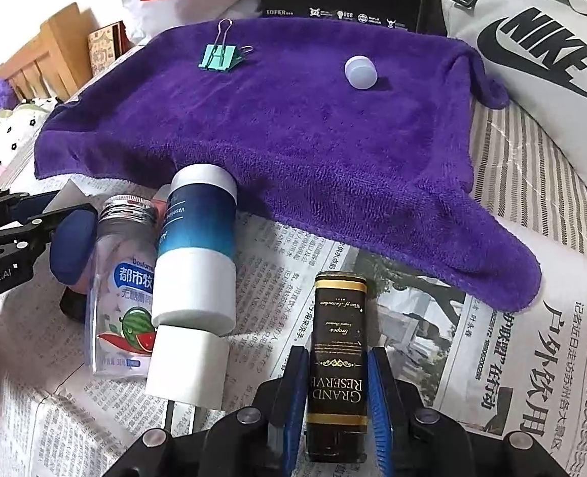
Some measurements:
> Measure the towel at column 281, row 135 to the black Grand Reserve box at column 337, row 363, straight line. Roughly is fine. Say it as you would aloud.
fifteen centimetres
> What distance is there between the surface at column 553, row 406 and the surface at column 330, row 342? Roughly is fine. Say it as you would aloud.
eleven centimetres
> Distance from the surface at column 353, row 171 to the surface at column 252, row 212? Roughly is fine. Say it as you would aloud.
six centimetres
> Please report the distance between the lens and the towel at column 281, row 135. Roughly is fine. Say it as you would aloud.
twenty centimetres
